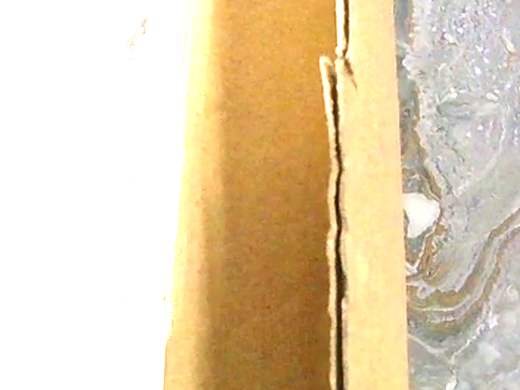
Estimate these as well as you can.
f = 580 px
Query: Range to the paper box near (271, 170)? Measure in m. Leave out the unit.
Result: 0.086
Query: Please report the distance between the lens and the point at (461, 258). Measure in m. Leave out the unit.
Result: 0.255
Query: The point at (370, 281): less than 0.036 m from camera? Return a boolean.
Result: false
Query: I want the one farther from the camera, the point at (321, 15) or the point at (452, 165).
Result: point at (452, 165)
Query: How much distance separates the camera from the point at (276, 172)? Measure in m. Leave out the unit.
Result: 0.086
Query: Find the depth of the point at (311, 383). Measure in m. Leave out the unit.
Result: 0.076
